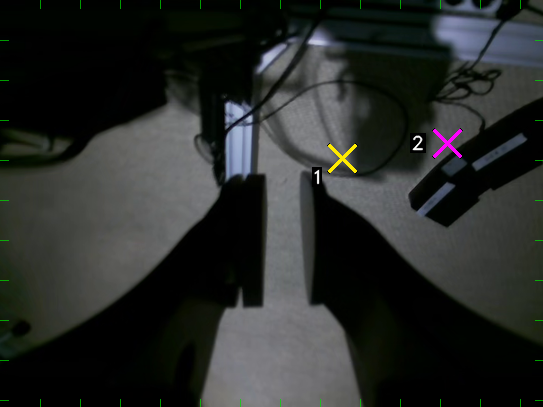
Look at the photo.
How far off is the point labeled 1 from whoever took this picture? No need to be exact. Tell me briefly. About 808 millimeters from the camera.
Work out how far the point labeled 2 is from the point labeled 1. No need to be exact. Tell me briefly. Around 261 millimeters, point to point.
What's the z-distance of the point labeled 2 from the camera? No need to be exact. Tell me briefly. Close to 765 millimeters.
